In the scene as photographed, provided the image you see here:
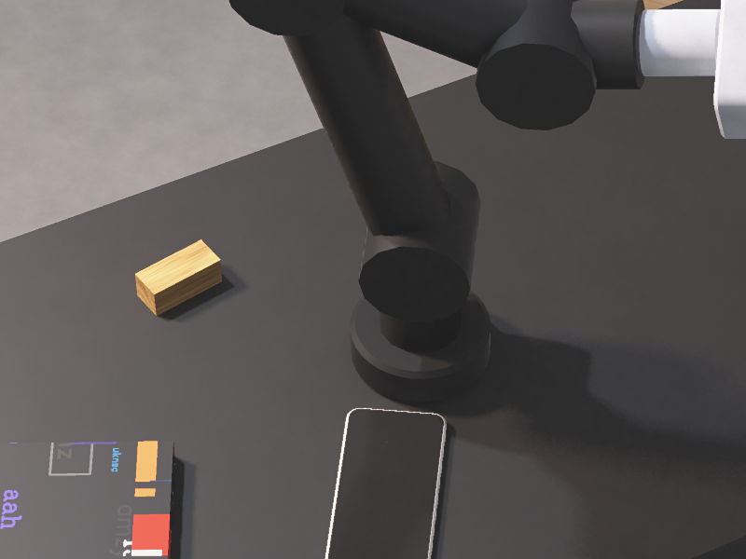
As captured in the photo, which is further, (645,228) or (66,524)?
(645,228)

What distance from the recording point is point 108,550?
2063mm

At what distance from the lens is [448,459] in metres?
2.141

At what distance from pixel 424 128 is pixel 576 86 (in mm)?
441

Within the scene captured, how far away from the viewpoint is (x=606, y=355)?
220.9cm

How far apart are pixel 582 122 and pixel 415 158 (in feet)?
1.236

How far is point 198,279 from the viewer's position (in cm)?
224.6

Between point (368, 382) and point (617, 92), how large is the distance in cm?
38.6

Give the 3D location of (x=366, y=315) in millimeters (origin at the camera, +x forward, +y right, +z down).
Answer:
(2193, -5, 27)

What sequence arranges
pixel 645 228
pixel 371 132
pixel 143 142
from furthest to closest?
pixel 143 142 > pixel 645 228 > pixel 371 132

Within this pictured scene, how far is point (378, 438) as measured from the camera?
2145 millimetres

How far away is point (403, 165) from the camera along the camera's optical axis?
2.032m

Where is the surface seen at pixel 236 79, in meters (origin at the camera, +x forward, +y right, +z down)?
(3.730, -0.178, -0.260)

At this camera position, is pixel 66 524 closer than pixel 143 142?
Yes

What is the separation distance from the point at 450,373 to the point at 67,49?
1721mm

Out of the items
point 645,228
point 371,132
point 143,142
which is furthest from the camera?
point 143,142

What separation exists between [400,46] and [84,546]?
70.60 inches

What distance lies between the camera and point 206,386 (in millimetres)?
2192

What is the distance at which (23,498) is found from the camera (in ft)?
6.875

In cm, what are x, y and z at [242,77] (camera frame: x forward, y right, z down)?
(373.2, -16.9, -26.3)

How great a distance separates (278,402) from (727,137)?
436mm

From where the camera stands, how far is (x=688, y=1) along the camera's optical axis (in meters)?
2.484
